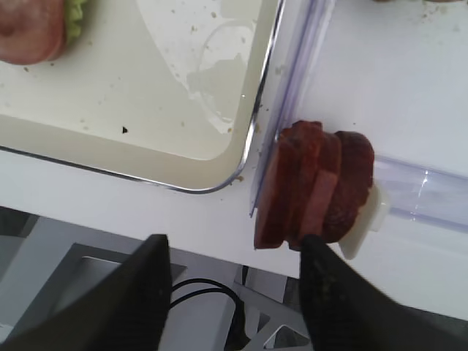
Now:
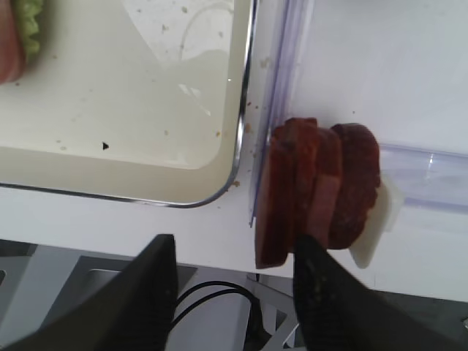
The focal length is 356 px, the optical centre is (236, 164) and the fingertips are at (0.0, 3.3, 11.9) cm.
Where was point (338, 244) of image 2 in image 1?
[331, 237]
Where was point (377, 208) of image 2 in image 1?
[367, 206]
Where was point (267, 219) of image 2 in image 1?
[271, 202]
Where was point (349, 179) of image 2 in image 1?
[345, 178]
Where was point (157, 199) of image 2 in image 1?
[166, 182]
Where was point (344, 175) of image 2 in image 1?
[341, 174]
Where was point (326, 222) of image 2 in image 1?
[321, 214]
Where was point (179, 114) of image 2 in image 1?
[196, 109]
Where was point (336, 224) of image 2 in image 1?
[329, 218]
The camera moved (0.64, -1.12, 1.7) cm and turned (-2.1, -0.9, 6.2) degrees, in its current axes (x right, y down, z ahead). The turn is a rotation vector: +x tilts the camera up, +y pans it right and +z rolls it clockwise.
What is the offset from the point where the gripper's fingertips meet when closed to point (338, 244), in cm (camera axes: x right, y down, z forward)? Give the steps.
In image 1: (331, 237)
Lens distortion: small
Corrected for the turn = (331, 237) rotated by (2.1, 0.9, -6.2) degrees = (343, 213)
Disparity in y = 213 - 244 = -31 px
Pixels from centre = 213 - 164 = 49 px
Depth = (focal length × move down - pixels from centre × move ahead) / disparity = (356 × (-1.12) - 49 × 1.7) / (-31) = (-398.72 - 83.3) / (-31) = -482.02 / (-31) = 15.5 cm
Right of the camera = (x - centre x) × depth / focal length = (338 - 236) × 15.5 / 356 = 4.4 cm
Down from the camera = (y - centre y) × depth / focal length = (244 - 164) × 15.5 / 356 = 3.5 cm
From the fingertips = (right, down, depth) - fingertips = (4.4, 3.5, 15.5) - (0.0, 3.3, 11.9) = (4.4, 0.2, 3.6) cm
Would closing now pinch that exact spot? no
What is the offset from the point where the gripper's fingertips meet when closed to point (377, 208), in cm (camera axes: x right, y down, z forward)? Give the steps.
In image 1: (367, 206)
Lens distortion: small
Corrected for the turn = (367, 206) rotated by (2.1, 0.9, -6.2) degrees = (376, 178)
Disparity in y = 178 - 208 = -30 px
Pixels from centre = 178 - 164 = 14 px
Depth = (focal length × move down - pixels from centre × move ahead) / disparity = (356 × (-1.12) - 14 × 1.7) / (-30) = (-398.72 - 23.8) / (-30) = -422.52 / (-30) = 14.1 cm
Right of the camera = (x - centre x) × depth / focal length = (377 - 236) × 14.1 / 356 = 5.6 cm
Down from the camera = (y - centre y) × depth / focal length = (208 - 164) × 14.1 / 356 = 1.7 cm
From the fingertips = (right, down, depth) - fingertips = (5.6, 1.7, 14.1) - (0.0, 3.3, 11.9) = (5.6, -1.6, 2.2) cm
Would closing now pinch that exact spot? no
